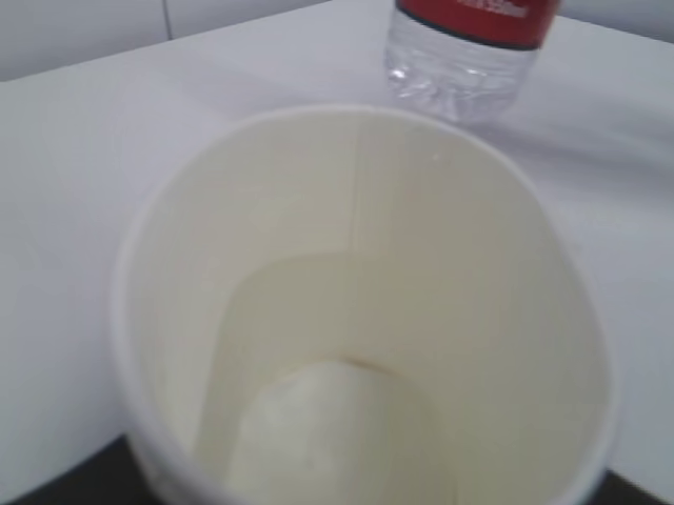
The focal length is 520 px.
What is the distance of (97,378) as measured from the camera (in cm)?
18.2

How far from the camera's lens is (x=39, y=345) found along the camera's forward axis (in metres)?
0.187

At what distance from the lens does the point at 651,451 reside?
205mm

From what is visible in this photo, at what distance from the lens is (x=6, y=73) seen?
0.364 meters

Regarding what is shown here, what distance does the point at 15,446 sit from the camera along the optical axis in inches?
6.24

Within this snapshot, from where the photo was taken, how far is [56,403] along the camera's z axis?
0.561ft
